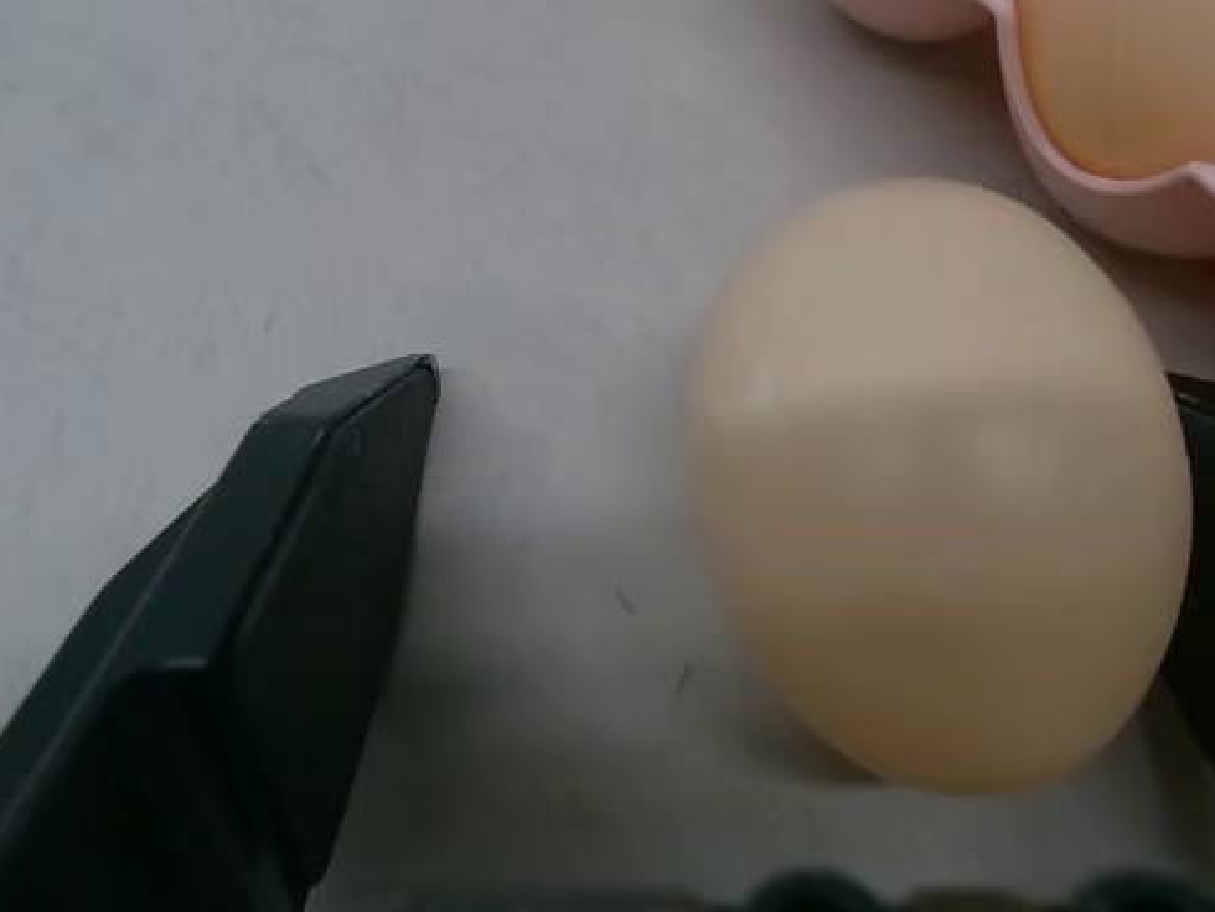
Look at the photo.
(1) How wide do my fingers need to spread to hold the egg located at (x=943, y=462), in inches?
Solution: roughly 1.4 in
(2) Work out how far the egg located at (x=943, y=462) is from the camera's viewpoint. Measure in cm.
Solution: The depth is 6.6 cm.
